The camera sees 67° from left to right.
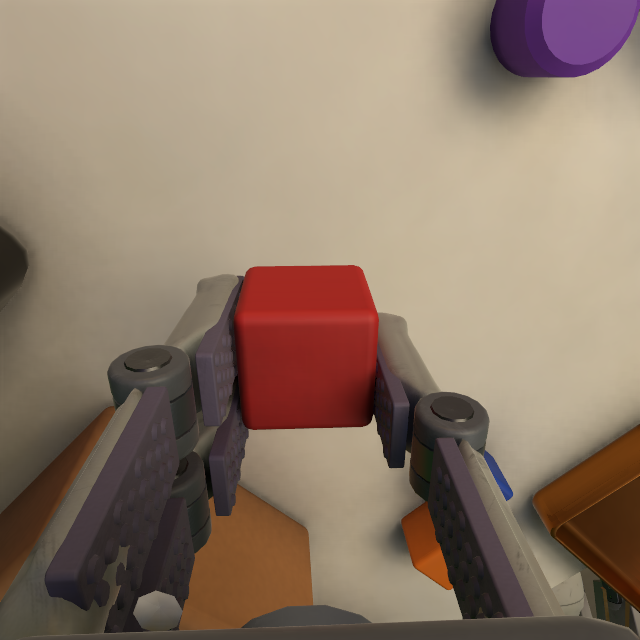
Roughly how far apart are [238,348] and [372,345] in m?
0.031

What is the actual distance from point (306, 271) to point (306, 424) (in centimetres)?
4.1

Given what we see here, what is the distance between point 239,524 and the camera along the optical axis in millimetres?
260

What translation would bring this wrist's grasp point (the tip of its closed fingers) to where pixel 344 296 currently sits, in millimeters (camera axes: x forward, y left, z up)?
(-15, -10, 20)

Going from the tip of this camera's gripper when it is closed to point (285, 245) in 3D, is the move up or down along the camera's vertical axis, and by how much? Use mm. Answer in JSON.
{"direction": "up", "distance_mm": 49}

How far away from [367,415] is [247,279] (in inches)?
1.86

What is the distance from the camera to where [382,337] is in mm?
129

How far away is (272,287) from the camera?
122 mm

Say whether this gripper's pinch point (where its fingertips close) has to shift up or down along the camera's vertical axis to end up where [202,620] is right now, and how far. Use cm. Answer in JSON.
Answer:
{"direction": "down", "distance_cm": 11.4}

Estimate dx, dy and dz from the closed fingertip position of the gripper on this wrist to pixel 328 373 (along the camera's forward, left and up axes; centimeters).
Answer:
(-1.7, -0.6, 0.1)

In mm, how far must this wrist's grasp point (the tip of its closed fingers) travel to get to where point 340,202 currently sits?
108

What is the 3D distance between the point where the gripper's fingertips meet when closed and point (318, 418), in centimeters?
1.6

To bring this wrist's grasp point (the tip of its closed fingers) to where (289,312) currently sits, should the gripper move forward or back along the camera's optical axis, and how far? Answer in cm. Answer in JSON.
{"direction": "back", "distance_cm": 2.3}

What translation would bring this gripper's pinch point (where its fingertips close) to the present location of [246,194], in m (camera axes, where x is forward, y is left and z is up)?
(0.079, 0.029, 0.069)

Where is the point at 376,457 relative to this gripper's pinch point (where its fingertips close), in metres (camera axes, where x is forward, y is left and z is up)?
(0.154, -0.038, -0.068)

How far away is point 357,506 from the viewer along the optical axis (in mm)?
304

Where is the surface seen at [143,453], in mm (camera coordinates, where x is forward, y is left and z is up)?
(72, 27, -20)

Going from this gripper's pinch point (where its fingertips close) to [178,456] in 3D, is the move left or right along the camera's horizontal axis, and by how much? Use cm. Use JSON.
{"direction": "left", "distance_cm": 2.3}

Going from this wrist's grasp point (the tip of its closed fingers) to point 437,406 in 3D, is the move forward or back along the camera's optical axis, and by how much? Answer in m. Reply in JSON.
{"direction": "back", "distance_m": 0.034}

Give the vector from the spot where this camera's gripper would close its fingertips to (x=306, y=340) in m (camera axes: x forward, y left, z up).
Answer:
(-0.021, -0.001, 0.009)
